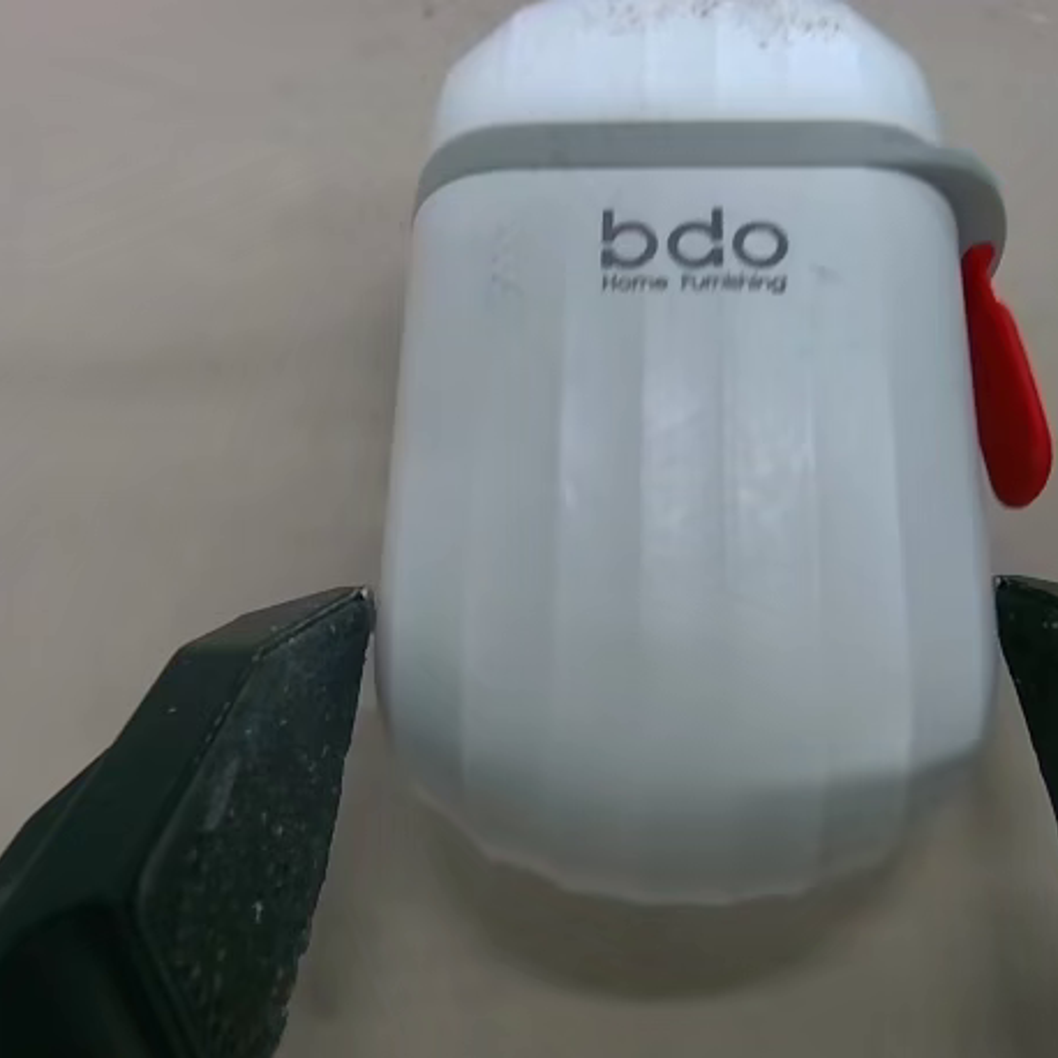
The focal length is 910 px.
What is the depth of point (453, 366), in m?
0.092
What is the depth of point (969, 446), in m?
0.093
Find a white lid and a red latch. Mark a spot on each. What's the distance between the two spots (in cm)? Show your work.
White lid: at (571, 58), depth: about 10.2 cm
Red latch: at (1006, 398), depth: about 10.6 cm
Gap across the image: about 6.3 cm
Depth gap = 10.6 - 10.2 = 0.4 cm
Distance = sqrt(gap across the image^2 + depth gap^2) = sqrt(6.3^2 + 0.4^2) = 6.3 cm
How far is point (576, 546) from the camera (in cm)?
8.2
